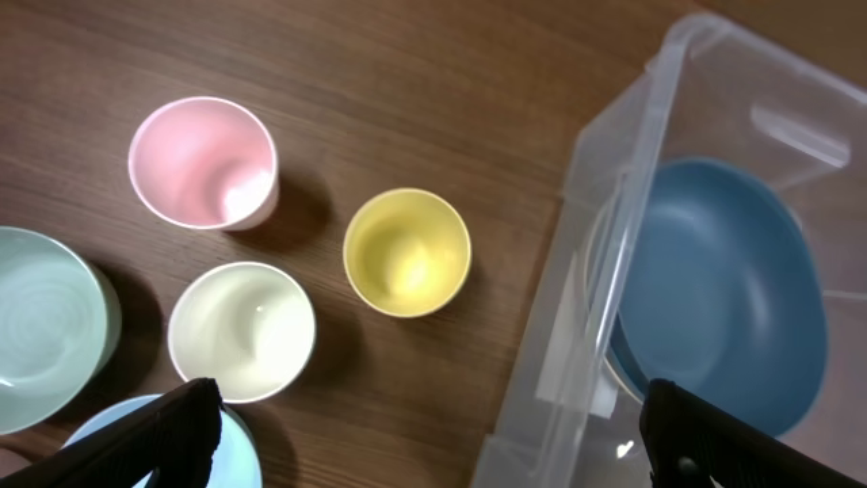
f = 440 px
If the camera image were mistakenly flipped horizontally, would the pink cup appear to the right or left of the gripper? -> Right.
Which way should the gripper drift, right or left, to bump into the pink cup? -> Left.
